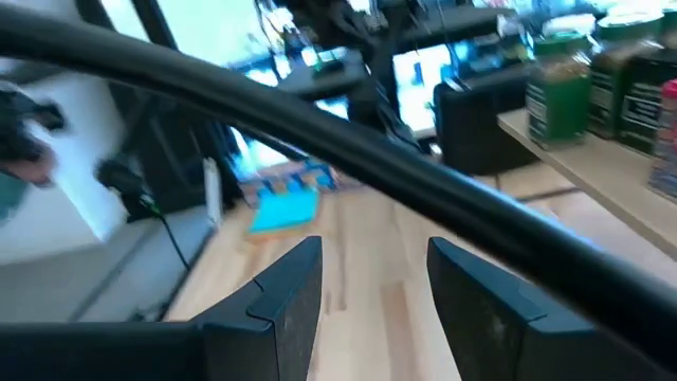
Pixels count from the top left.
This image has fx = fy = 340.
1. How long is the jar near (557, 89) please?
0.104 m
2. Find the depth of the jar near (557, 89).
0.318 m
